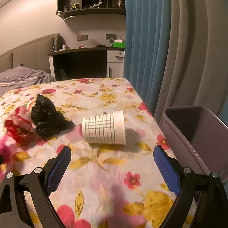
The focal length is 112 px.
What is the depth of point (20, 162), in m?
0.165
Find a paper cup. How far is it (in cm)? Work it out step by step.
Position in the image: (104, 127)
Endpoints: (81, 129), (125, 127)
Apparent size = sqrt((125 - 81)**2 + (129 - 127)**2) = 44 px
True size ~ 7.9 cm
Distance from the camera = focal length * true size / apparent size = 112 * 7.9 / 44 = 20.1 cm
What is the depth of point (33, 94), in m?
0.426
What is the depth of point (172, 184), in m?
0.064
